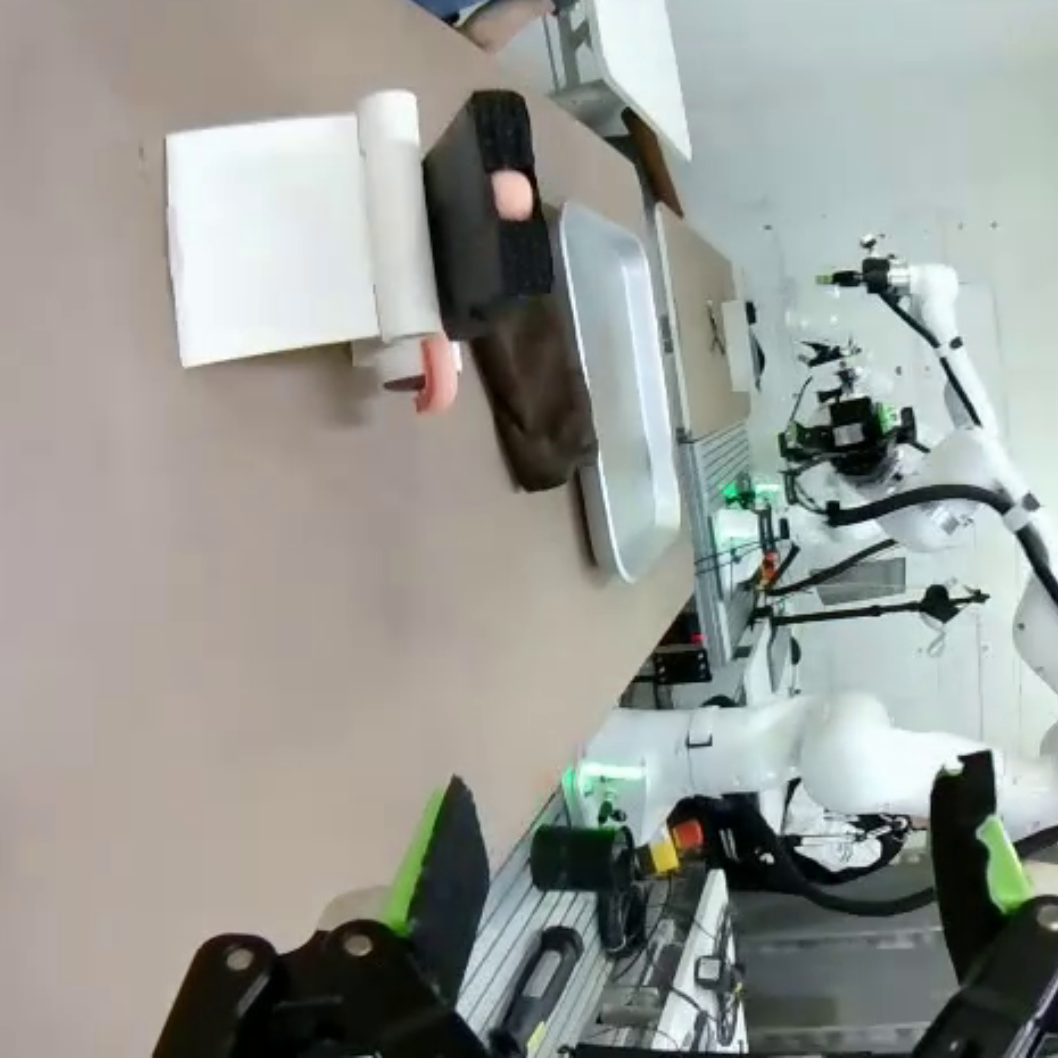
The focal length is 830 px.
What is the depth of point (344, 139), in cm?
31.5
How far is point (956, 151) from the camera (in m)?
3.376
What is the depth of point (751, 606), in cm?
249.3
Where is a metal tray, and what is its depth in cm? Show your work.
Pixel: (631, 483)
Edges: (597, 214), (641, 577)
Span in pixels = sqrt((641 - 597)**2 + (577 - 214)**2) = 366 px
Real span ~ 37.8 cm
Depth = focal length * real span / span in pixels = 830 * 37.8 / 366 = 85.7 cm
